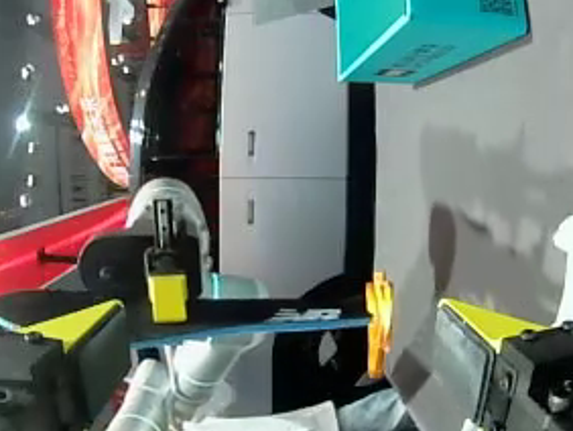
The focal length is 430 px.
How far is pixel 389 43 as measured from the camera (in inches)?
17.49

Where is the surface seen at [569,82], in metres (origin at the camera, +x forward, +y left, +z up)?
(0.315, -0.258, 0.111)

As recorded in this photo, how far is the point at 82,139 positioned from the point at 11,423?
25.625 ft

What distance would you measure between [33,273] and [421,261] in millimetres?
7333

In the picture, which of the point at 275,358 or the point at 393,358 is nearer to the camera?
the point at 393,358

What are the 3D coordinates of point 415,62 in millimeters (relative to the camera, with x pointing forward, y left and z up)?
(532, -174, 202)

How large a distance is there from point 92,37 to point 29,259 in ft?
12.913

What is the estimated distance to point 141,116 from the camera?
2605 mm

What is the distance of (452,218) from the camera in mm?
604

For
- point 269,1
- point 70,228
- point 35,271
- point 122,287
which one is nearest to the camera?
point 122,287

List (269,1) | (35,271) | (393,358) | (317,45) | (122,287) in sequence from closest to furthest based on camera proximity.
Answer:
(122,287), (269,1), (393,358), (317,45), (35,271)

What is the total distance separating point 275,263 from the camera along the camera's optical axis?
2.754 m

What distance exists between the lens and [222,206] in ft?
8.801

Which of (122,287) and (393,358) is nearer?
(122,287)

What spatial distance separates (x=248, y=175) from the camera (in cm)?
266.2

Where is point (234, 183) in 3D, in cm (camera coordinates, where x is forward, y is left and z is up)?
(266.4, 32.2, 19.5)

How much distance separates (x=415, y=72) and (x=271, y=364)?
8.142 ft

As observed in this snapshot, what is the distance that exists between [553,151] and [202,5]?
2649 mm

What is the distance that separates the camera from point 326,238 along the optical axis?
9.081 ft

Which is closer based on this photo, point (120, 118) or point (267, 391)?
point (267, 391)

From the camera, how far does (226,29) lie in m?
2.514

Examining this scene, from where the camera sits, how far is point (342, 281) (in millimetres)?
2819

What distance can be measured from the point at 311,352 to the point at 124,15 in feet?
21.915
